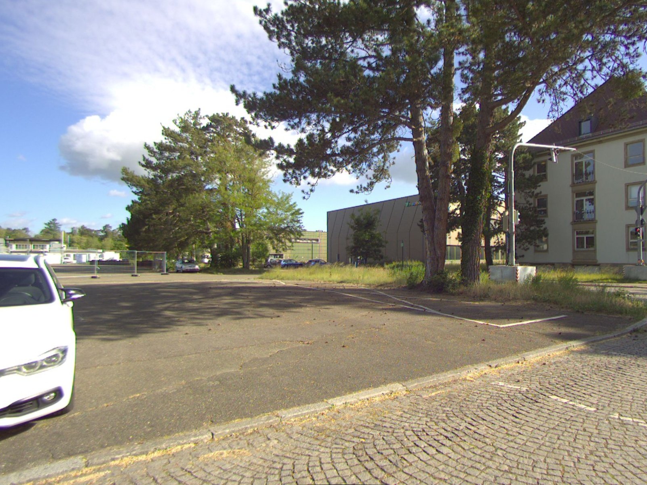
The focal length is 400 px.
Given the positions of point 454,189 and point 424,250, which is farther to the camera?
point 454,189

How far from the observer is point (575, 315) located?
360 inches

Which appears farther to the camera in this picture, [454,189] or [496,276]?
[454,189]

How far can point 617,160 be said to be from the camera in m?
33.8

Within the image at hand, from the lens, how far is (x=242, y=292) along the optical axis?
507 inches

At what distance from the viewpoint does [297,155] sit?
12861mm

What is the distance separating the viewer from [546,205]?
1543 inches

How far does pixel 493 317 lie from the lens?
910cm

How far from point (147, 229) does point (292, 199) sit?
19.5 metres

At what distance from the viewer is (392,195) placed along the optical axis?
60134 mm

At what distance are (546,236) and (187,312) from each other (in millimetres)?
39424

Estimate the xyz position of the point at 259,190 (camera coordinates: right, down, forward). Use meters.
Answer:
(-6.80, -5.33, 43.26)

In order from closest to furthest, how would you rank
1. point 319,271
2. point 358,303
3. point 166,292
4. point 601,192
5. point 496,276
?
point 358,303, point 166,292, point 496,276, point 319,271, point 601,192

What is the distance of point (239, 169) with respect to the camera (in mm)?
40394

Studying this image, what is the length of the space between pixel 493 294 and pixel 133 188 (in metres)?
44.2

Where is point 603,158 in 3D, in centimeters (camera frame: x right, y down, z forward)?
(2531, -735, 3474)

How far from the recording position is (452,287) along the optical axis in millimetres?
13928

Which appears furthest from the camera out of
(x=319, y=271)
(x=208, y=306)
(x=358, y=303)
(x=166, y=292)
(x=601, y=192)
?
(x=601, y=192)

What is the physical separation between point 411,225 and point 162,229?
32466mm

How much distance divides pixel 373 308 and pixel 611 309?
596 cm

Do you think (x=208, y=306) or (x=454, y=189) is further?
(x=454, y=189)

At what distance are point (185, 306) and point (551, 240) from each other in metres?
38.9

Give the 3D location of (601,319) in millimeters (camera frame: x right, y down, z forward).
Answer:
(6198, 1659, 8521)
